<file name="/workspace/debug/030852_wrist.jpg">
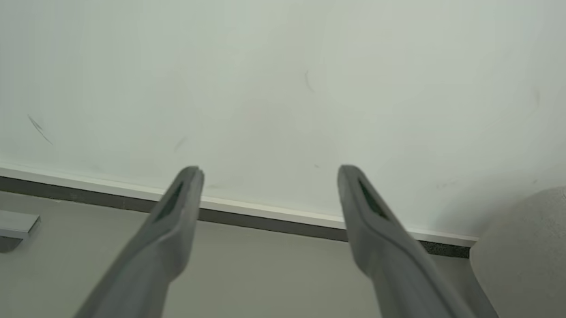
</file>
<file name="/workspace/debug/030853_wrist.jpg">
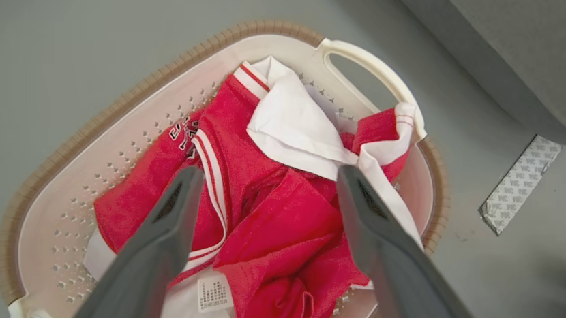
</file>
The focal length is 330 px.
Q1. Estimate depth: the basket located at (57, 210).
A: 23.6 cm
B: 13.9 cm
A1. A

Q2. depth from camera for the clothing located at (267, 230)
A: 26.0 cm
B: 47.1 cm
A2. A

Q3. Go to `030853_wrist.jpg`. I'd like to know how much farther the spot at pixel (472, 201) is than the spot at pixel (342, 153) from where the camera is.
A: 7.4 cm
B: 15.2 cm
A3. B

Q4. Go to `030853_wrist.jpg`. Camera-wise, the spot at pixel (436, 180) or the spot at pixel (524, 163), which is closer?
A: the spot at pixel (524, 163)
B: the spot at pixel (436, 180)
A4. B

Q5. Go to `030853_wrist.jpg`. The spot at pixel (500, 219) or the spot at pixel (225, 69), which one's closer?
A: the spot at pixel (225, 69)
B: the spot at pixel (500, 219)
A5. A

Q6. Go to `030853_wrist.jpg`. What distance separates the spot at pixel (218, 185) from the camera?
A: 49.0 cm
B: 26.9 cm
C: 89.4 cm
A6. B

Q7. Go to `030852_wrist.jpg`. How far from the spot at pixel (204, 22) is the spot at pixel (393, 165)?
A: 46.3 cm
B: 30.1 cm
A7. A

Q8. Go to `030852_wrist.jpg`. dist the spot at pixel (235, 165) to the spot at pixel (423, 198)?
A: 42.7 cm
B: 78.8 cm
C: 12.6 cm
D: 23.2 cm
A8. A

